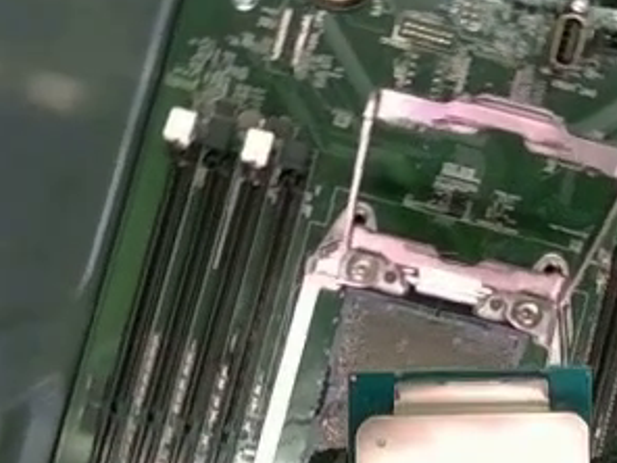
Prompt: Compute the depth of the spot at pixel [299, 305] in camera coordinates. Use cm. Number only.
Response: 23.3

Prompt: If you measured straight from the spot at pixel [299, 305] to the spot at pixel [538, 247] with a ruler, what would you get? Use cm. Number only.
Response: 6.8

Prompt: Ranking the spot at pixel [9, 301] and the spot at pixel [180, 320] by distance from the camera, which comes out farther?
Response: spot at pixel [180, 320]

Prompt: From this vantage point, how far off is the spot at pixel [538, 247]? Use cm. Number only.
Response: 22.7

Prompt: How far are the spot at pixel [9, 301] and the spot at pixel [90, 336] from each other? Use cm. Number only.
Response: 5.4

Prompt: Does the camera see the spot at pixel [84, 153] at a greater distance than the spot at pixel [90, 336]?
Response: Nope

